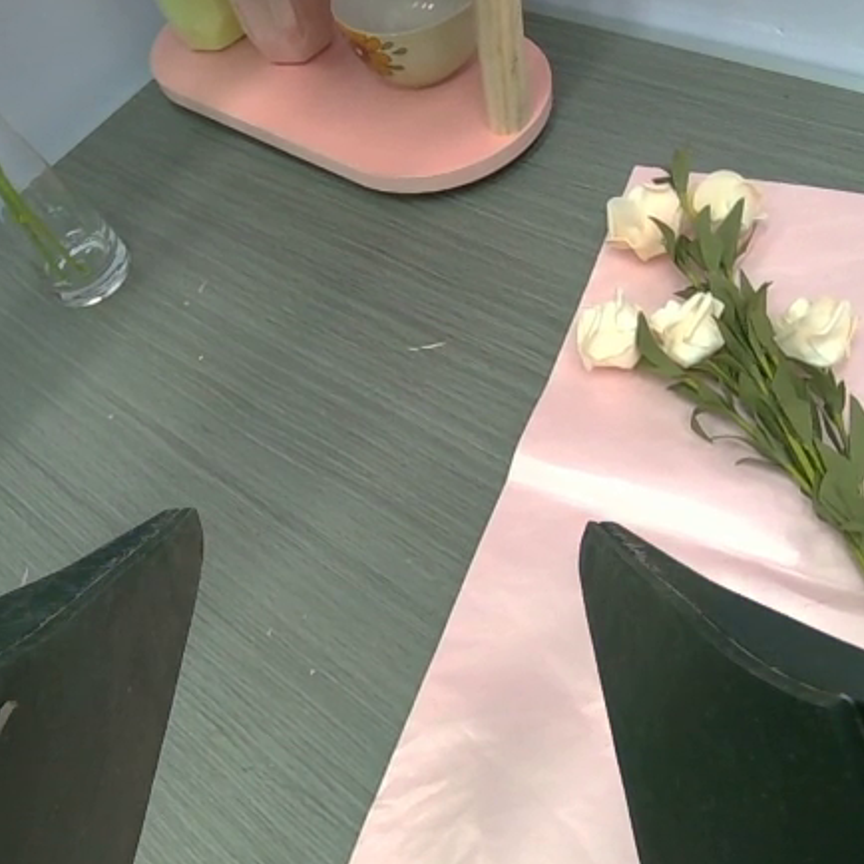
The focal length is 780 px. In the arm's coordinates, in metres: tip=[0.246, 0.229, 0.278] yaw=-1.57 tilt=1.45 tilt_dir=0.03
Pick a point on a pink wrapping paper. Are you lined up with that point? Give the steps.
Pink wrapping paper: pixel (498, 823)
Where the gripper would land if it went straight down: (517, 780)
Offset right in the image ≈ -0.010 m
Offset up in the image ≈ -0.018 m
Image right, in the arm's axes = (cos(yaw), sin(yaw)) = (cos(-1.57), sin(-1.57)) = (0.001, -1.000)
Image up, in the arm's axes = (-sin(yaw), cos(yaw)) = (1.000, 0.001)
Move = offset right * image right + offset up * image up = -0.010 * (0.001, -1.000) + (-0.018) * (1.000, 0.001) = (-0.018, 0.010) m
Goal = tip + move = (0.246, 0.229) + (-0.018, 0.010) = (0.228, 0.239) m
Length of the move = sqrt((-0.018)^2 + 0.010^2) = 0.021 m
Lined up (within 0.02 m)? 0.021 >= 0.02, so no
